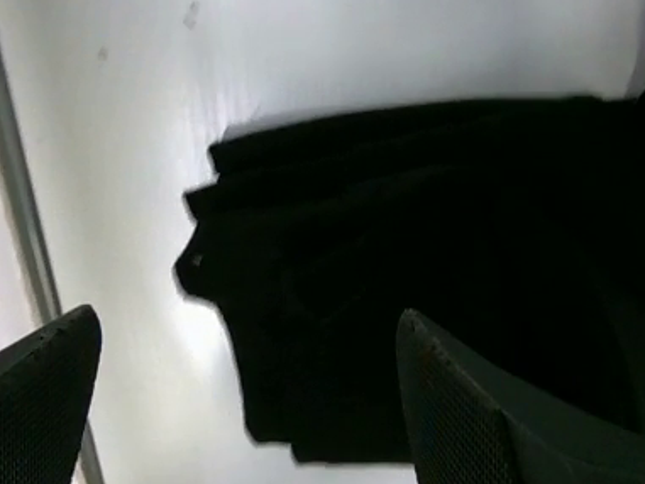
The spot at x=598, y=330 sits 23 cm from the camera.
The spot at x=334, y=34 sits 22 cm from the camera.
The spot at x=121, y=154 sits 26 cm from the camera.
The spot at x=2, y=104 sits 26 cm from the camera.
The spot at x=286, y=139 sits 24 cm from the camera.
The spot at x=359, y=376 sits 28 cm from the camera.
